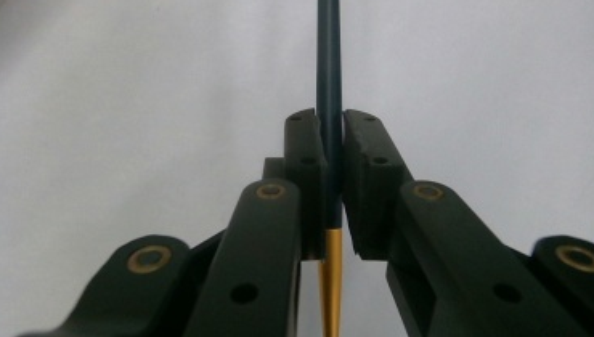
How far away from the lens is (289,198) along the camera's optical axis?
0.250 ft

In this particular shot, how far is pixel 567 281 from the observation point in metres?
0.055

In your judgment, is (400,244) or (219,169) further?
(219,169)

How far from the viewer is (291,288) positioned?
54 millimetres

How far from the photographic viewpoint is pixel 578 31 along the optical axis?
0.561 ft

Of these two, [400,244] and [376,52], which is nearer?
[400,244]

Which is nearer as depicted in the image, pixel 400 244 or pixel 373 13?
pixel 400 244

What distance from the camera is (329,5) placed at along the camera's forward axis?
0.111 metres

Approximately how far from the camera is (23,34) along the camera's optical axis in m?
0.147

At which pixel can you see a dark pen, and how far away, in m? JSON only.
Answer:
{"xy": [328, 101], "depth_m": 0.108}

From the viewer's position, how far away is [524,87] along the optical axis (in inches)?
6.48

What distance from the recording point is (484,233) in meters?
0.064

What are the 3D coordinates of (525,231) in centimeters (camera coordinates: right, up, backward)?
(10.6, -3.0, -15.7)

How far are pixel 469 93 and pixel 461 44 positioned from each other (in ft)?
0.080

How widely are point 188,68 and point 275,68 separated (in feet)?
0.121

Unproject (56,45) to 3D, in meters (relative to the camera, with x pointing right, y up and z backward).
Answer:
(-0.099, 0.051, -0.147)

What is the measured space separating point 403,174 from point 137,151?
4.35 inches

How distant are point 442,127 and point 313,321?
10.3cm
